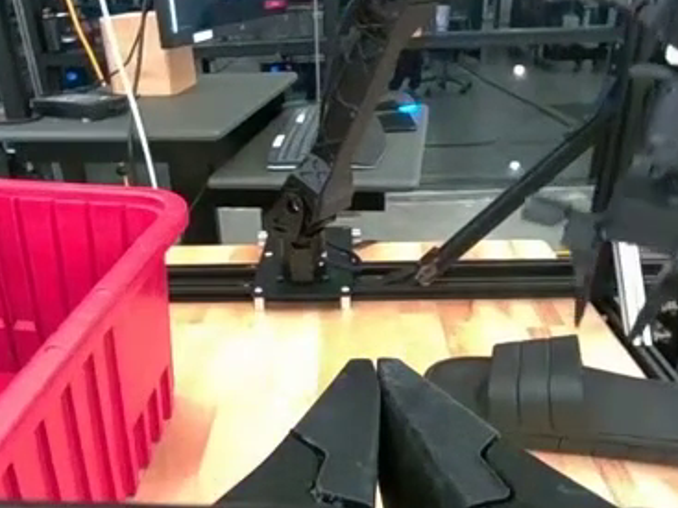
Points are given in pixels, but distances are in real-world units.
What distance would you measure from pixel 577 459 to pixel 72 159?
938mm

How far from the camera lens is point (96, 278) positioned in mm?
543

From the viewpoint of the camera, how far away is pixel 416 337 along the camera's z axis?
2.248ft

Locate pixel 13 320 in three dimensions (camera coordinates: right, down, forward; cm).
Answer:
(-32.1, 6.6, 56.8)

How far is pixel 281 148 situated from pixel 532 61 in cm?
299.7

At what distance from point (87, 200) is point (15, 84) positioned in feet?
2.479

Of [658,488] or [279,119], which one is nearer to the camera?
[658,488]

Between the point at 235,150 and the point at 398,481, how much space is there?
112.7 centimetres

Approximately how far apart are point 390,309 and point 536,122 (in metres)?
3.384

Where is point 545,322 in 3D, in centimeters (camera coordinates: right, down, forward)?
(24.2, 8.1, 71.3)

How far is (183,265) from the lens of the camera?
83.7 cm

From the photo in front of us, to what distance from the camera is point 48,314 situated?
563mm

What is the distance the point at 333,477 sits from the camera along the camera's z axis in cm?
6.2

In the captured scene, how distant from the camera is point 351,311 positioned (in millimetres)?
741

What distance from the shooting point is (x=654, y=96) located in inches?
18.38

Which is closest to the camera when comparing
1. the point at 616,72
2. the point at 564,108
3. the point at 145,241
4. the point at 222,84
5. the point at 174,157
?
the point at 145,241

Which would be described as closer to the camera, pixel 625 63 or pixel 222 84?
pixel 625 63

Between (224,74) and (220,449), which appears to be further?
(224,74)

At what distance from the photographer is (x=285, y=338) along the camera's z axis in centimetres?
68.4

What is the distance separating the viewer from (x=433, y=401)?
0.085 metres

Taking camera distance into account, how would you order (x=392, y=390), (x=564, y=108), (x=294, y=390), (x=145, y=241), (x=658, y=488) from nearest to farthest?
(x=392, y=390) < (x=145, y=241) < (x=658, y=488) < (x=294, y=390) < (x=564, y=108)

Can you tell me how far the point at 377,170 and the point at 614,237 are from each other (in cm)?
60.4

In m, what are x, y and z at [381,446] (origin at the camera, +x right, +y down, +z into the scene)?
(0.006, 0.027, 0.084)
